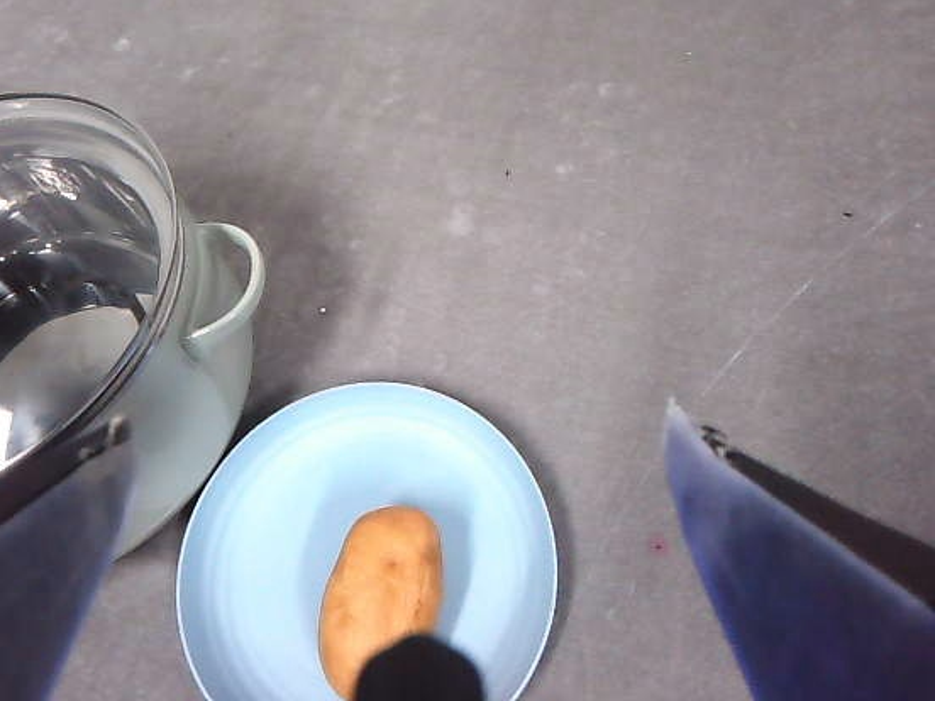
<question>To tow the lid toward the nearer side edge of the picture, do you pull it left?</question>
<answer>yes</answer>
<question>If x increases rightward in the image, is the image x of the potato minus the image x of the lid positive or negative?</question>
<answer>positive</answer>
